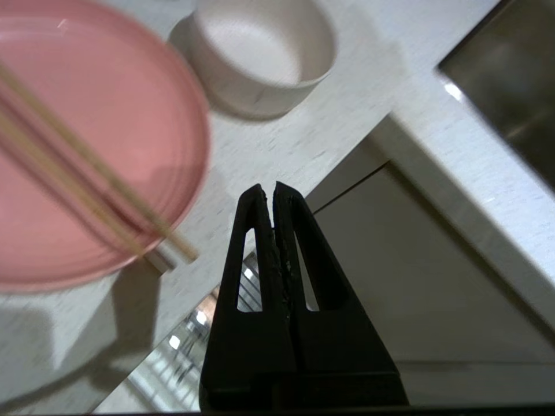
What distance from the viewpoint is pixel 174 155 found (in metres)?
0.26

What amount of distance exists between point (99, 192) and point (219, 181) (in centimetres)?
8.8

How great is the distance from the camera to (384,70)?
0.42 metres

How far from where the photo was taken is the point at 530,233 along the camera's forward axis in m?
0.41

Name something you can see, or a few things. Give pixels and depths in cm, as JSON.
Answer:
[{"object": "pale speckled bench", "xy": [279, 156], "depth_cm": 31.6}, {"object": "cream bowl", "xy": [261, 52], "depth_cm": 32.4}]

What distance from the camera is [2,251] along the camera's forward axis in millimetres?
194

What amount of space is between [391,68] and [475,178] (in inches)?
5.81

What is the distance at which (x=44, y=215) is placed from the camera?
0.21 meters

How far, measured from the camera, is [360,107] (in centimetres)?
38.1

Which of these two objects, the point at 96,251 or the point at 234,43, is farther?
the point at 234,43

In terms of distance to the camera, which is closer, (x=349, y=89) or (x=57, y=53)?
(x=57, y=53)

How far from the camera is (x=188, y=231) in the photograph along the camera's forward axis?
25.8 cm

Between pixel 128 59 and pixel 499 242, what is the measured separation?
39.2 cm

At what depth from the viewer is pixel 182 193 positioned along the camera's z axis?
0.800 feet

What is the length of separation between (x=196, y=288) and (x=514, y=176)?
1.217 ft

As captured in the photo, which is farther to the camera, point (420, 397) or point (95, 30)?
point (420, 397)

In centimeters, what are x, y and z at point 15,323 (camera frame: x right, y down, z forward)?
(-14.6, 6.5, 19.5)

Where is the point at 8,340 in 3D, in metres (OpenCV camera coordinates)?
(-0.147, 0.072, 0.191)
